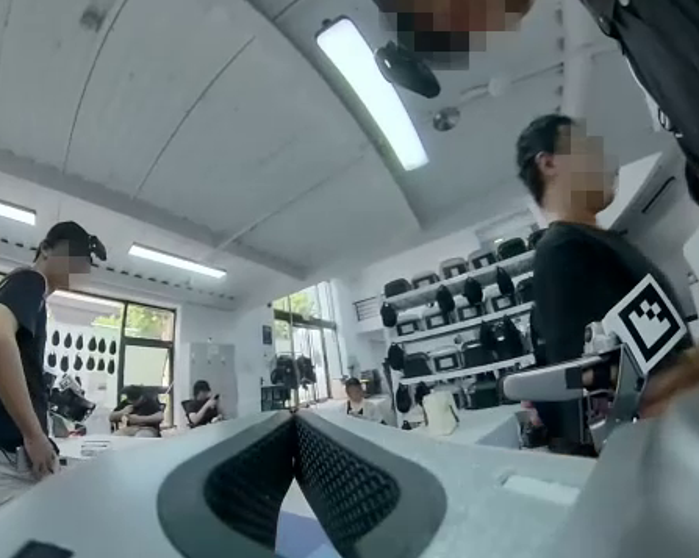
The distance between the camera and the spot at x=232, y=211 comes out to 7.5 ft.
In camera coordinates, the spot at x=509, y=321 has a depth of 6.7 ft.
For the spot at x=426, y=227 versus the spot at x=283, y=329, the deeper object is the spot at x=283, y=329.
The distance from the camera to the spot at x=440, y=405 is 5.3 ft.
